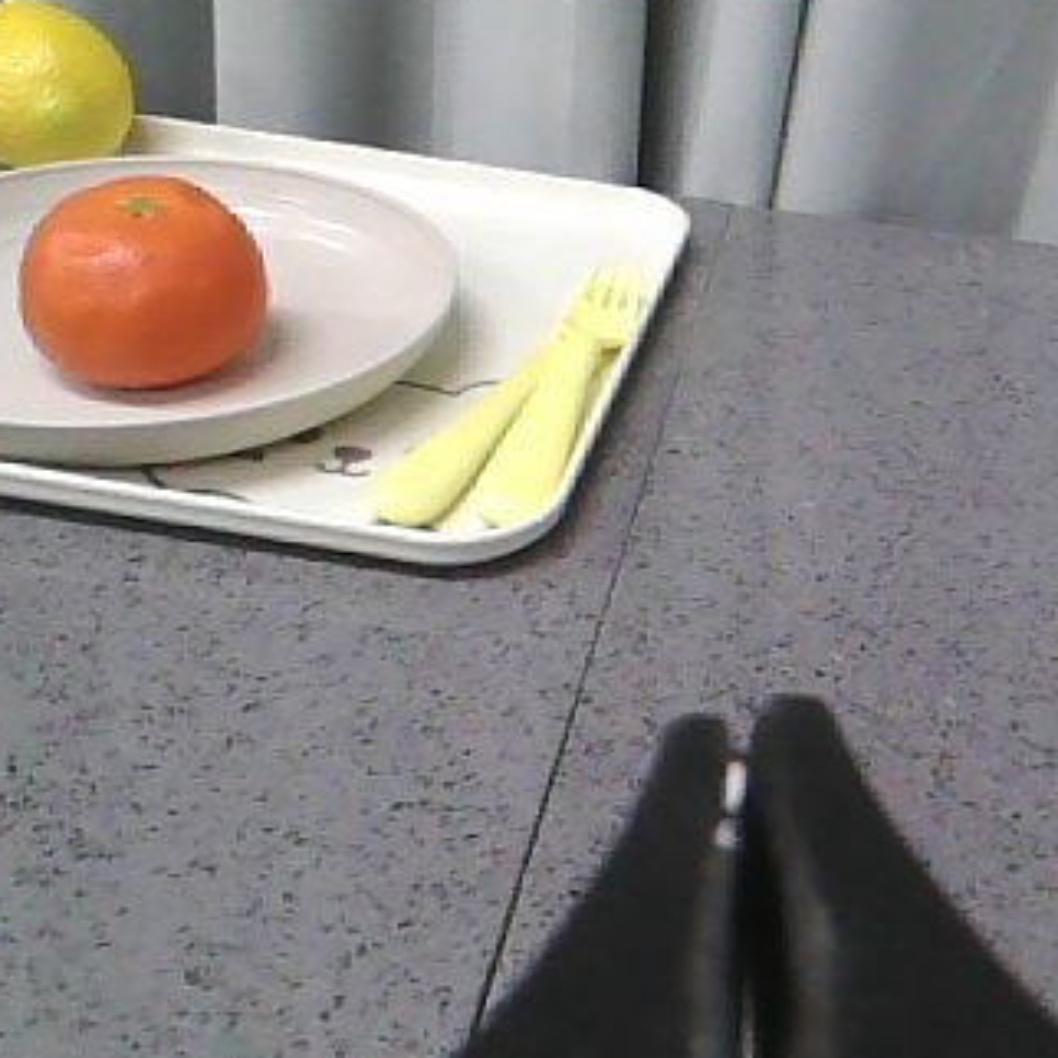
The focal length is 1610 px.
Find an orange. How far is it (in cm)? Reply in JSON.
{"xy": [142, 284], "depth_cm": 47.2}
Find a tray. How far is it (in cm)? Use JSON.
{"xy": [530, 234], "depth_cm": 63.8}
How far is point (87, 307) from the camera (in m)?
0.471
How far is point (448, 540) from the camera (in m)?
0.432
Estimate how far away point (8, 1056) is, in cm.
30.1
